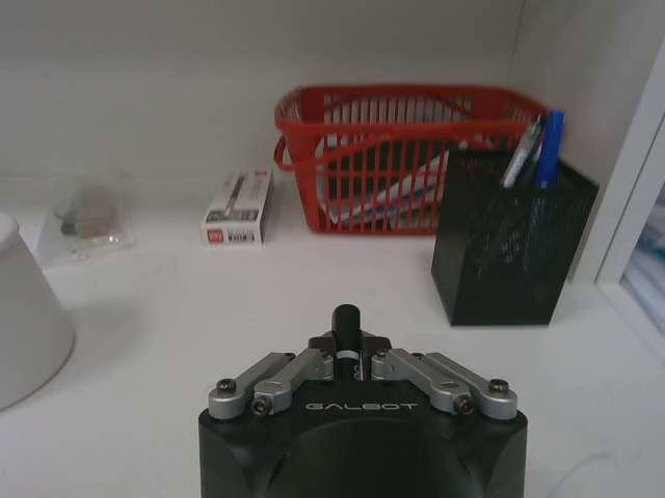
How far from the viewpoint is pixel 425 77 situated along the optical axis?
18.67 inches

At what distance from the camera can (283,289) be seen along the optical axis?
13.10 inches

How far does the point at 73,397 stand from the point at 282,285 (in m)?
0.161

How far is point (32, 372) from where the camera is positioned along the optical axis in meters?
0.243

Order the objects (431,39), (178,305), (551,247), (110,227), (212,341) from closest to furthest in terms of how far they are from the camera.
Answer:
(551,247) < (212,341) < (178,305) < (110,227) < (431,39)

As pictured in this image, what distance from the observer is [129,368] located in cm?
26.3

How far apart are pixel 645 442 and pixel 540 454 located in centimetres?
5.8

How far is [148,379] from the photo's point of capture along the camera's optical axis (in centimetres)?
25.6

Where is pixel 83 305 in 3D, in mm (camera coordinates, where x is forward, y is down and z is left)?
(318, 42, 192)

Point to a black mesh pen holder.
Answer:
(507, 240)

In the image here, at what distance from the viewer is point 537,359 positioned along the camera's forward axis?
0.866 ft

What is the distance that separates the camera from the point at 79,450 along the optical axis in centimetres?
21.5

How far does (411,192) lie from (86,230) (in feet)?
1.038

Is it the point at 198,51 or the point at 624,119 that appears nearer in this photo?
the point at 624,119

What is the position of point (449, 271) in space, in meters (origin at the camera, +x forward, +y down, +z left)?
(0.295, 0.014, -0.088)

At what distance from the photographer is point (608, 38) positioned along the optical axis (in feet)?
0.953

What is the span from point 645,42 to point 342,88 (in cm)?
29.2

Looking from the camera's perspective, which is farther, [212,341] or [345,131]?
[345,131]

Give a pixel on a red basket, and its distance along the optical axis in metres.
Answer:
(400, 157), 0.345 metres
